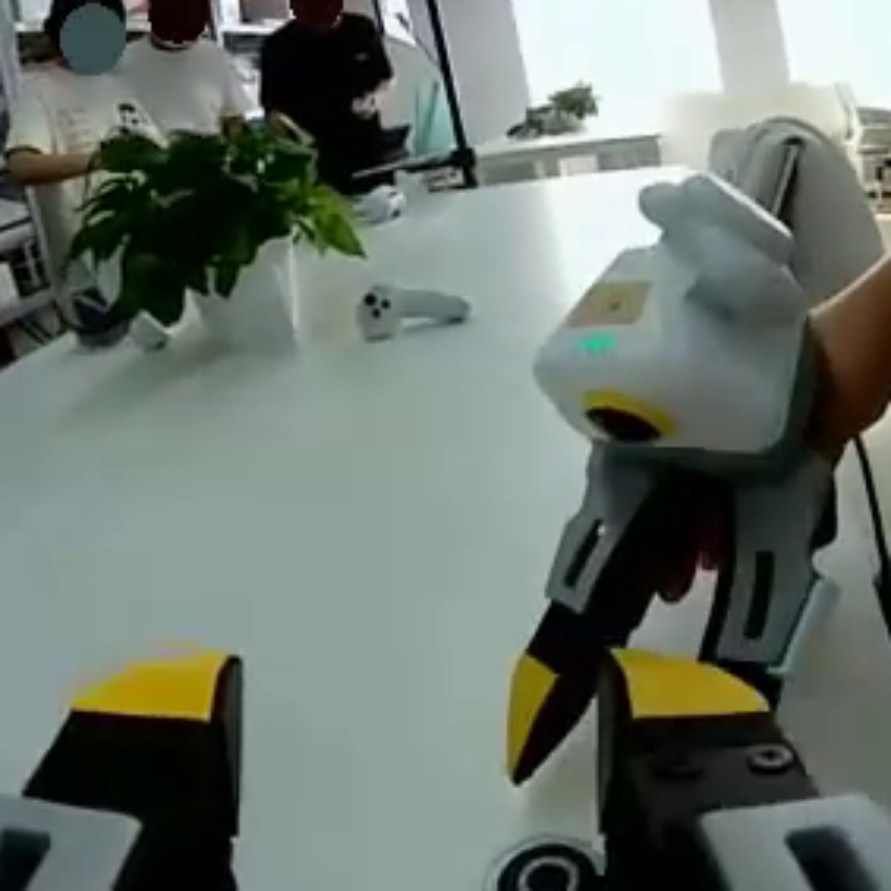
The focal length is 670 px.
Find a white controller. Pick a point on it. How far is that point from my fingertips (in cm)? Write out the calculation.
Where the fingertips would meet: at (457, 668), depth ≈ 11.6 cm
White controller: at (385, 306), depth ≈ 75.6 cm
Ahead = object depth - fingertip depth = 75.6 - 11.6 = 64.0 cm
Right of the fingertips ≈ -6.4 cm
Down from the fingertips ≈ -11.5 cm
Straight-line distance = √(ahead² + right² + down²) = √(64.0² + (-6.4)² + (-11.5)²) = 65.3 cm
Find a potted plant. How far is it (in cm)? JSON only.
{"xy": [196, 218], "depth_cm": 72.6}
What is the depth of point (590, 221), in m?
1.20
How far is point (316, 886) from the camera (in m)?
0.18
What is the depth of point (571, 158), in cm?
364.2
